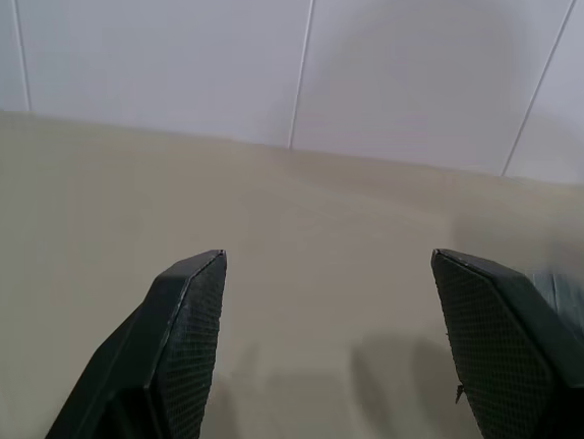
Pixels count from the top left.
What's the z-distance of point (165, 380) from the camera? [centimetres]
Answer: 6 centimetres
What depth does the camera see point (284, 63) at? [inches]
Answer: 20 inches
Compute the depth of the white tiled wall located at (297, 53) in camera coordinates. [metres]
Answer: 0.51 metres
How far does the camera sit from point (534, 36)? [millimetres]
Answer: 525 millimetres
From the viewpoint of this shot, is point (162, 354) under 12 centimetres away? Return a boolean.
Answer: true
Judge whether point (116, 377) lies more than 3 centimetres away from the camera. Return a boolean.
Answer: true
